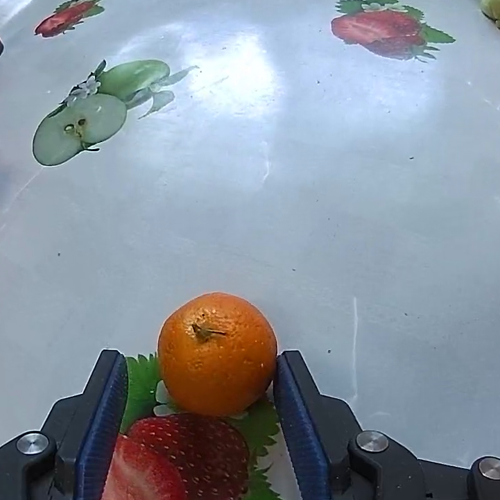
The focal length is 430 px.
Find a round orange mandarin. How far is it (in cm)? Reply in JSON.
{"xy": [216, 355], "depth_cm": 10.7}
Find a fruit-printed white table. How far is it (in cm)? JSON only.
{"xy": [323, 161], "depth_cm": 16.8}
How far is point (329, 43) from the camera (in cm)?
21.3
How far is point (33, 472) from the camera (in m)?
0.07
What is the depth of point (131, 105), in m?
0.22
